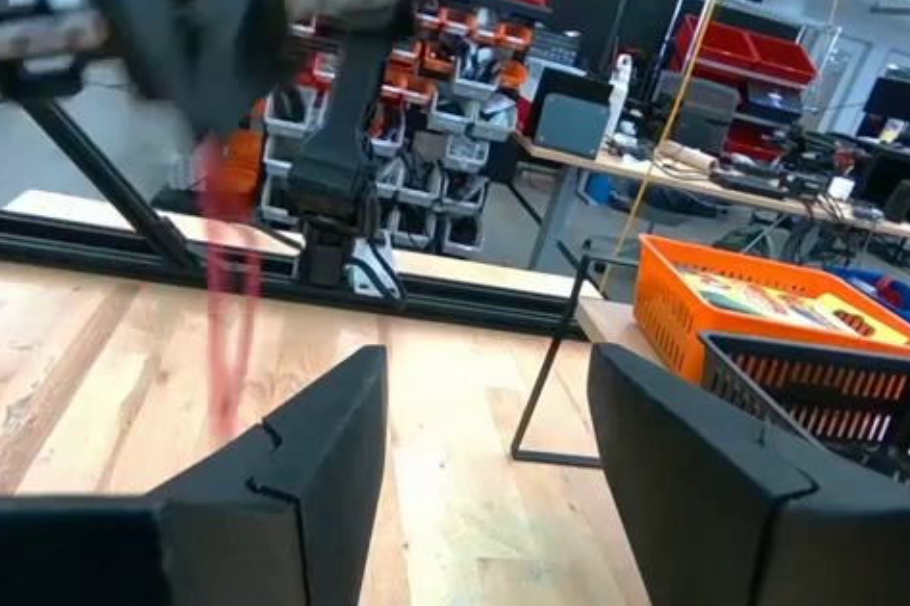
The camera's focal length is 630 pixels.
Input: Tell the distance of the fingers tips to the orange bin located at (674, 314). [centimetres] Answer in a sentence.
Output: That's about 28.8 centimetres.
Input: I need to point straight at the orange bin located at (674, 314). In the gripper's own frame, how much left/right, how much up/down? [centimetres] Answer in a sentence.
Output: It's 13.4 centimetres right and 10.0 centimetres down.
